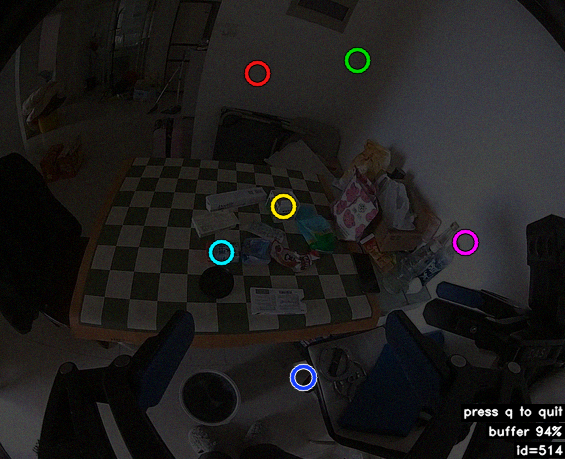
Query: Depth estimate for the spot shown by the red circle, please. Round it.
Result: about 118 centimeters
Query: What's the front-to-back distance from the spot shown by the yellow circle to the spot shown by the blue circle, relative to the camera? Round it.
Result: about 35 centimeters
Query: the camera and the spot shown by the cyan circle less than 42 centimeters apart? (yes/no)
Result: no
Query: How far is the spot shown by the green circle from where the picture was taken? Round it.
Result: about 111 centimeters
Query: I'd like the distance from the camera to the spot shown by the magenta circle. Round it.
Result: about 64 centimeters
